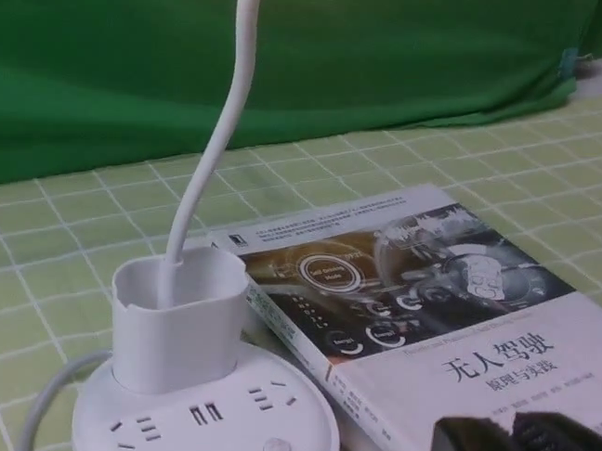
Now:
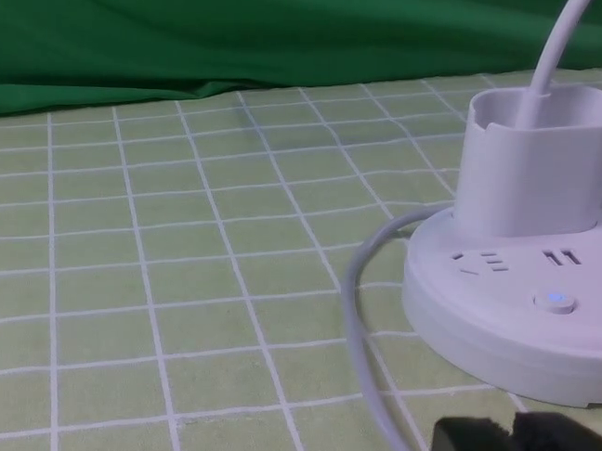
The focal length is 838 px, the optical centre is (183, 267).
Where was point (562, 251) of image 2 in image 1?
[206, 405]
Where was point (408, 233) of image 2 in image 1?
[79, 380]
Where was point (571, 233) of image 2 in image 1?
[215, 381]
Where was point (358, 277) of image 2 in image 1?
[32, 442]
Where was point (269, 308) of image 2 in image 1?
out of view
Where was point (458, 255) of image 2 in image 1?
[116, 425]
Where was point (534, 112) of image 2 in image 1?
[174, 281]
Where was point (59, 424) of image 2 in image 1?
out of view
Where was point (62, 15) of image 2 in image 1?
out of view
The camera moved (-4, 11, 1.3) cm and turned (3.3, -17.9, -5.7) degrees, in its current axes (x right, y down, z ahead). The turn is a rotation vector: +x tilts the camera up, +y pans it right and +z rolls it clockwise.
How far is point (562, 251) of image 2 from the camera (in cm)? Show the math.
Match in image 1: (206, 405)
Lens distortion: small
Without the rotation = (206, 405) rotated by (-3.3, 17.9, 5.7) degrees = (463, 480)
Disparity in y = 480 - 251 = 229 px
Pixels from centre = 480 - 267 = 213 px
Depth = (focal length * move down - pixels from centre * move ahead) / disparity = (838 * 11 - 213 * 1.3) / 229 = (9218 - 276.9) / 229 = 8941.1 / 229 = 39.0 cm
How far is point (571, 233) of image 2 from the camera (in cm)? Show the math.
Match in image 1: (215, 381)
Lens distortion: small
Without the rotation = (215, 381) rotated by (-3.3, 17.9, 5.7) degrees = (475, 456)
Disparity in y = 456 - 233 = 223 px
Pixels from centre = 456 - 267 = 189 px
Depth = (focal length * move down - pixels from centre * move ahead) / disparity = (838 * 11 - 189 * 1.3) / 223 = (9218 - 245.7) / 223 = 8972.3 / 223 = 40.2 cm
